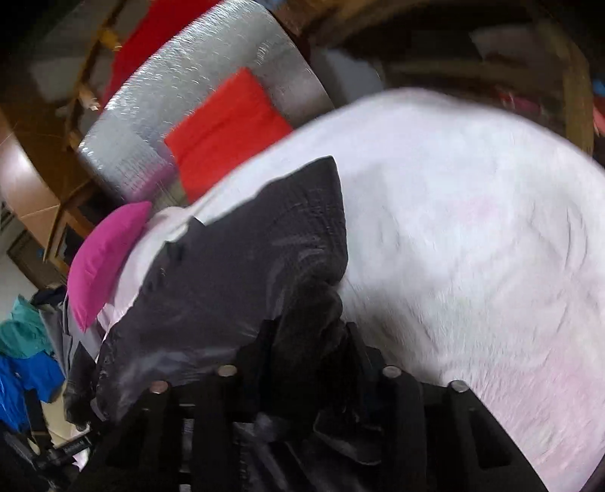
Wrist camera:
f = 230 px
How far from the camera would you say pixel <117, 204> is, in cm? 77.2
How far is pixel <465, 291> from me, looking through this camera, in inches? 4.0
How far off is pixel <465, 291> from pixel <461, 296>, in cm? 0.4
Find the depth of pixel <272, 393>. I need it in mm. 81
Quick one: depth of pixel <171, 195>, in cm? 83.7
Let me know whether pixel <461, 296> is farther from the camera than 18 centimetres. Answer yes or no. no
